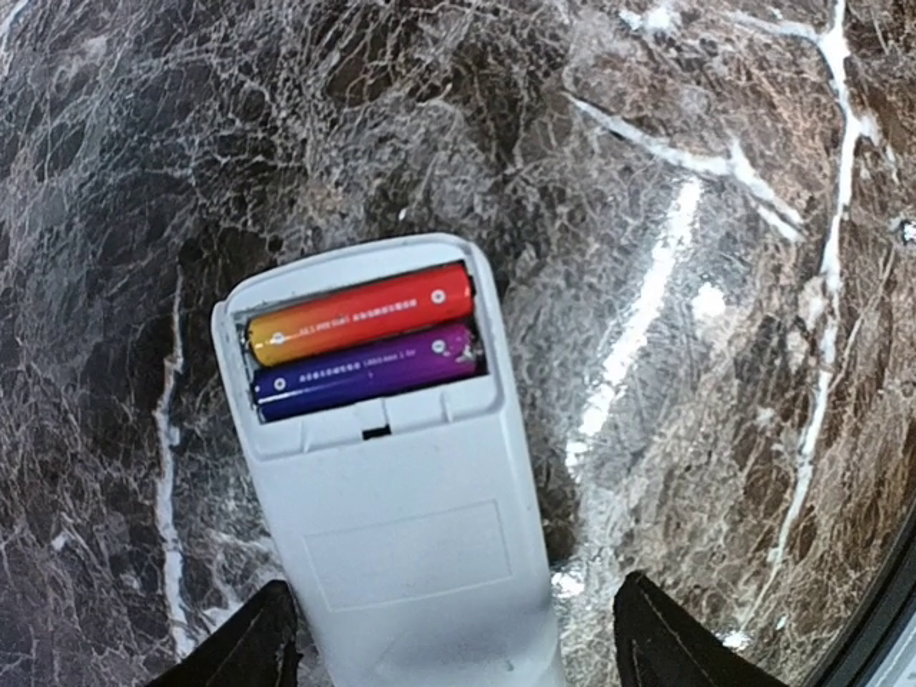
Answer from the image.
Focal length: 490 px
Prompt: How long do you think the red battery is?
A. 20 millimeters
B. 42 millimeters
Response: B

Prompt: In this picture, how far from the camera is the red battery?
A. 88 millimeters
B. 51 millimeters
Response: A

